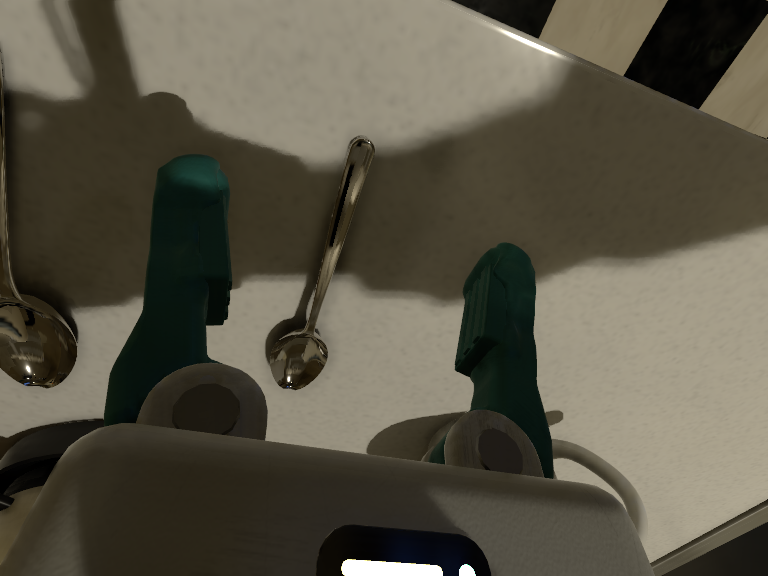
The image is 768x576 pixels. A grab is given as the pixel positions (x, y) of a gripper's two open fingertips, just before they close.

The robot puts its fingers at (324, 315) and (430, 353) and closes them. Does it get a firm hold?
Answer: No

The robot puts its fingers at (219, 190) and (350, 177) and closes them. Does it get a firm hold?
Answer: No

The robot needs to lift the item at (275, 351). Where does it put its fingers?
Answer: [[281, 297], [345, 305]]

